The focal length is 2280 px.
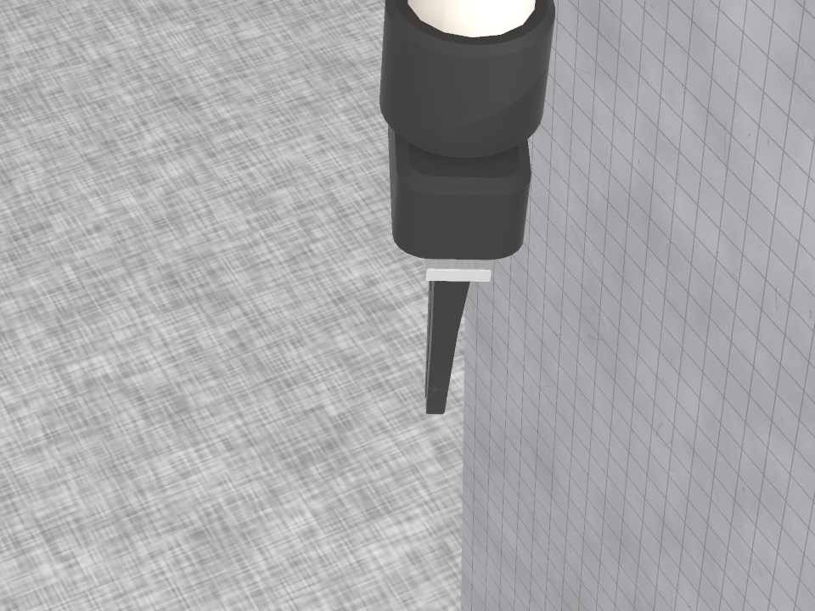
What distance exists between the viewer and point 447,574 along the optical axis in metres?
2.23

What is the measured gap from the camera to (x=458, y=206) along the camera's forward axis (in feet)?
2.64

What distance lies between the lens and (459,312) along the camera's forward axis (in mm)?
873

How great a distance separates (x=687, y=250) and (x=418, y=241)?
32.5 cm

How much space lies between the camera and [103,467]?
2.34 metres

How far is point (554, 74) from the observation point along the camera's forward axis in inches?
46.64

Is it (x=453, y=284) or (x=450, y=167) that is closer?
(x=450, y=167)

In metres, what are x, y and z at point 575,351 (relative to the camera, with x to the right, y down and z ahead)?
(0.094, 0.026, 1.282)

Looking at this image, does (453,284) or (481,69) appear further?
(453,284)

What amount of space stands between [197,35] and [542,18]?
2.11 m

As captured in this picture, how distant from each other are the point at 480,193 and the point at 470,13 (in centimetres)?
6.7

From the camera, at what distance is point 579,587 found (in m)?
1.40

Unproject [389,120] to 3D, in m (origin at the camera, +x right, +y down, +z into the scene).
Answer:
(-0.007, -0.066, 0.814)

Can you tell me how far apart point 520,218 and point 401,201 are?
4.3cm

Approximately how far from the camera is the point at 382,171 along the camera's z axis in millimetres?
2667

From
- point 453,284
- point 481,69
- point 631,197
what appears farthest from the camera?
point 631,197

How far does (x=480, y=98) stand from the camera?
2.582ft

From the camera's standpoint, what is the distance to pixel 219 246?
257.7 centimetres

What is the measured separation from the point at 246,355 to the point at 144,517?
0.801 ft

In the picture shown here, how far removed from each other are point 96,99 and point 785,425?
70.95 inches

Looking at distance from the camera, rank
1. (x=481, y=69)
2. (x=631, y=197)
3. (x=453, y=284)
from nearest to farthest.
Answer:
(x=481, y=69), (x=453, y=284), (x=631, y=197)

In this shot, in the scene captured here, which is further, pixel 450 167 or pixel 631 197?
pixel 631 197

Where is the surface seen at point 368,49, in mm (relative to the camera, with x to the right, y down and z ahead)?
(-48, -318, 2834)
